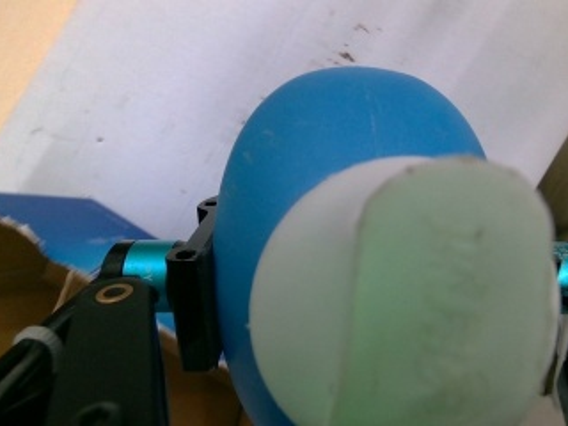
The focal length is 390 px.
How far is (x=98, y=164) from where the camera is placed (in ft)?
1.34

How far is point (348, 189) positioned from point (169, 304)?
0.160 ft

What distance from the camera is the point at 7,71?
0.42m

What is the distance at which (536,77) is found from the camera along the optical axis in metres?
0.38

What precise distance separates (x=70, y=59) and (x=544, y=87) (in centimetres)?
48.9

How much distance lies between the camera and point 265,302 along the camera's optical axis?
0.07 metres

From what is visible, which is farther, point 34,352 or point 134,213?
point 134,213

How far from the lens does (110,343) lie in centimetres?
6.3

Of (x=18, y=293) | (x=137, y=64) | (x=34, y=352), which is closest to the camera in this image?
(x=34, y=352)

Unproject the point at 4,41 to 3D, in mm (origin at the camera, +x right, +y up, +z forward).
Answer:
(-294, 181, 425)

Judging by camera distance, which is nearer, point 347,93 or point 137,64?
point 347,93

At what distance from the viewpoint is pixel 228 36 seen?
397 millimetres

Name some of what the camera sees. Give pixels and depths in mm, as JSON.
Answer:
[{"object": "cap", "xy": [414, 293], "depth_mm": 56}]

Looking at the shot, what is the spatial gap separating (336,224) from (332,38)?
37.9 cm

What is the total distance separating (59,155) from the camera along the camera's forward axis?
41.0 centimetres

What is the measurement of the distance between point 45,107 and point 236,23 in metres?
0.21

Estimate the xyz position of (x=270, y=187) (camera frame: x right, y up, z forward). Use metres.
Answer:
(-0.003, 0.005, 0.078)

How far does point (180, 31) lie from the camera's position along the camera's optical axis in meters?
0.40
